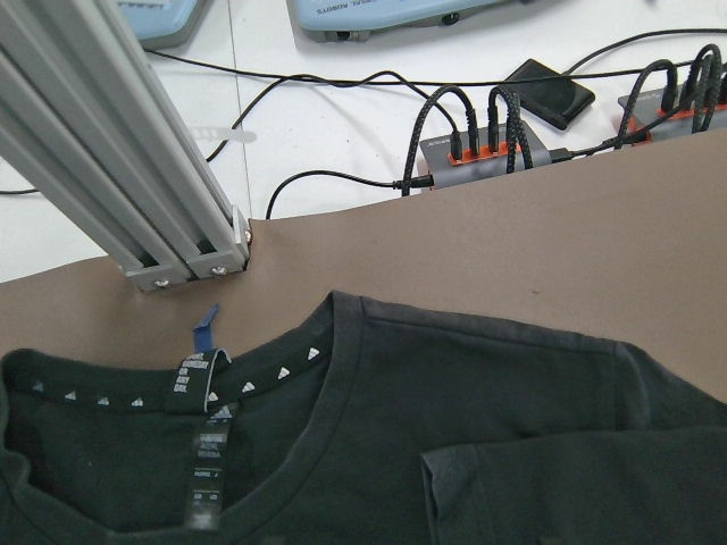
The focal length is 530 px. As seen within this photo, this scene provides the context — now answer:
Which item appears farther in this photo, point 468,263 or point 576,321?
point 468,263

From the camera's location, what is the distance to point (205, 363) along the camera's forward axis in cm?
27.5

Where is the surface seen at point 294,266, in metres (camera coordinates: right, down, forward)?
(-0.041, -0.003, 0.307)

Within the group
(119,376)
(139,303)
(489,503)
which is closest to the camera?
(489,503)

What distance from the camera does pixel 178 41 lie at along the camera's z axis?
0.556 metres

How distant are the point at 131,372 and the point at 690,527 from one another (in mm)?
277

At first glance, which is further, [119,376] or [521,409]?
[119,376]

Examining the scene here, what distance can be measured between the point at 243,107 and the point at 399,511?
1.346 feet

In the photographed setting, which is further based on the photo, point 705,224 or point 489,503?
point 705,224

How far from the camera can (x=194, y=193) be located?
239 millimetres

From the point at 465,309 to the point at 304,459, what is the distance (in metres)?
0.114

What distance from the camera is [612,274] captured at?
289 millimetres

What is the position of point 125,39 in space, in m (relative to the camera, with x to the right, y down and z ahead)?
(-0.085, -0.082, 0.186)

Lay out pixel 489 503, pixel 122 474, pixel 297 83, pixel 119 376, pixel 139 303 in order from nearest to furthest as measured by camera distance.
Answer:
1. pixel 489 503
2. pixel 122 474
3. pixel 119 376
4. pixel 139 303
5. pixel 297 83

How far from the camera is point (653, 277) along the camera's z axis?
0.286m

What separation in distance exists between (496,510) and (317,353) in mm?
114

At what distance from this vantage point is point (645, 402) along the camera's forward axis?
0.812 feet

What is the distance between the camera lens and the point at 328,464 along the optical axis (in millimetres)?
253

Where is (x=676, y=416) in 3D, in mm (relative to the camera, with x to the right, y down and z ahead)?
(146, 68, 246)

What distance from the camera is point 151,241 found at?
0.864 ft

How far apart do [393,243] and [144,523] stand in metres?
0.193

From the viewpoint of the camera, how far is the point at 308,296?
0.298m

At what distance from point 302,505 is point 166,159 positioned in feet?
0.550
